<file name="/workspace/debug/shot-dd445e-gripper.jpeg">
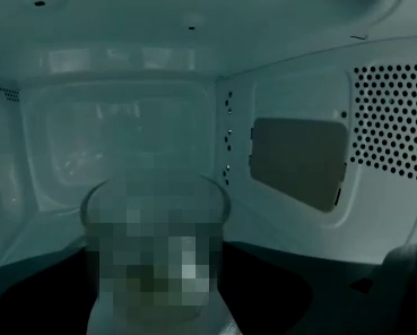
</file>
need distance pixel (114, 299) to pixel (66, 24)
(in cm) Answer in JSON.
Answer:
{"value_cm": 20.2}
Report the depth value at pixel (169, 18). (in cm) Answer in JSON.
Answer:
{"value_cm": 11.1}
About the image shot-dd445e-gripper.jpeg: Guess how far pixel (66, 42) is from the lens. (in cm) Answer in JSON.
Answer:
{"value_cm": 10.3}
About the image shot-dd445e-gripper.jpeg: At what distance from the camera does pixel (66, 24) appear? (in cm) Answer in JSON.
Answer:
{"value_cm": 8.0}
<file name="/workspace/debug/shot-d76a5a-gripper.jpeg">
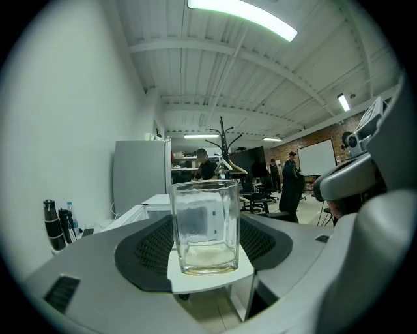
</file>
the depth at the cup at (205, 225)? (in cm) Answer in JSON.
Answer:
{"value_cm": 6.7}
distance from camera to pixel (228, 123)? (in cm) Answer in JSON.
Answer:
{"value_cm": 321.2}
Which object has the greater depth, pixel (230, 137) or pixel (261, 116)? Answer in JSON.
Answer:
{"value": "pixel (230, 137)"}
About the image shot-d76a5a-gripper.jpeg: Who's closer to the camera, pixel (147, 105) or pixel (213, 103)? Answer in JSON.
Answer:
{"value": "pixel (147, 105)"}
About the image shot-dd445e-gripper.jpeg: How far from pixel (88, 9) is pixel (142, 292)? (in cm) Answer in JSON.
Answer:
{"value_cm": 19.0}
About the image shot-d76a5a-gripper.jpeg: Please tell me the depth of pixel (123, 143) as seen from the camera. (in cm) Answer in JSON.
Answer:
{"value_cm": 73.1}
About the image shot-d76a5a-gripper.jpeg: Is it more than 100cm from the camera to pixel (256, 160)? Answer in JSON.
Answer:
{"value": true}
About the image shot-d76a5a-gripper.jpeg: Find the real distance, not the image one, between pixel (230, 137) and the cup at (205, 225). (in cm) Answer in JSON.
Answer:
{"value_cm": 412.6}
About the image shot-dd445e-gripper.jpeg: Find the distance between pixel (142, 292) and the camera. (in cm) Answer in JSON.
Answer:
{"value_cm": 7.4}
